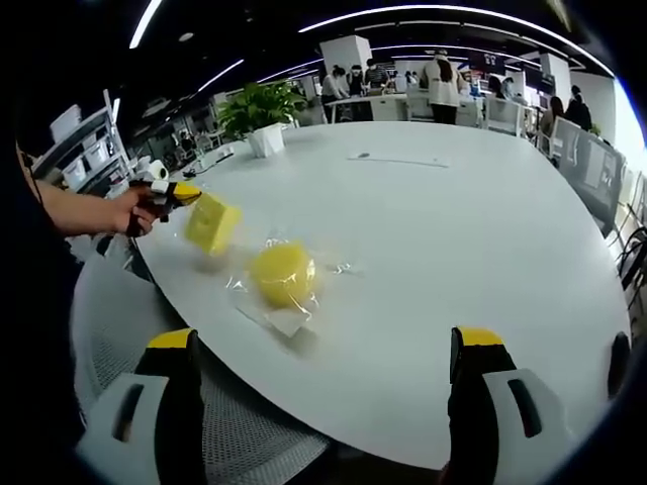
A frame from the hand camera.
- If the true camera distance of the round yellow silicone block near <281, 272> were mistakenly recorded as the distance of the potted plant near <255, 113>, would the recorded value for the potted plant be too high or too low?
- Too low
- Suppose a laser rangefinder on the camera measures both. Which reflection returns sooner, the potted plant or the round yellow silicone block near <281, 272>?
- The round yellow silicone block
